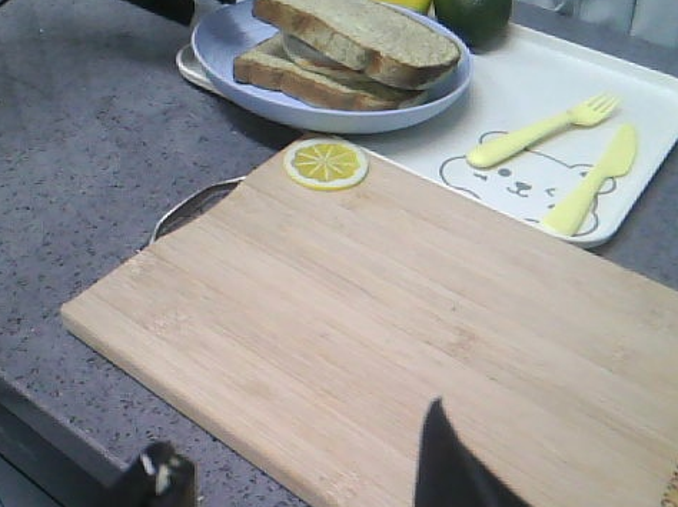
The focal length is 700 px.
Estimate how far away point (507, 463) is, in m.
0.330
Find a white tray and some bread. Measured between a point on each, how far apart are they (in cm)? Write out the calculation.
White tray: pixel (538, 73), depth: about 61.8 cm
Bread: pixel (265, 66), depth: about 54.3 cm
Difference in the image plane: about 23.7 cm
Depth difference = 61.8 - 54.3 = 7.5 cm
Straight-line distance = sqrt(difference in the image plane^2 + depth difference^2) = sqrt(23.7^2 + 7.5^2) = 24.9 cm
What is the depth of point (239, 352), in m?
0.371
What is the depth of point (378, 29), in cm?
53.0
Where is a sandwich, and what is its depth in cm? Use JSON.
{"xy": [344, 52], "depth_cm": 50.5}
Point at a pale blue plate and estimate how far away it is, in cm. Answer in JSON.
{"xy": [229, 30], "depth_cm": 59.8}
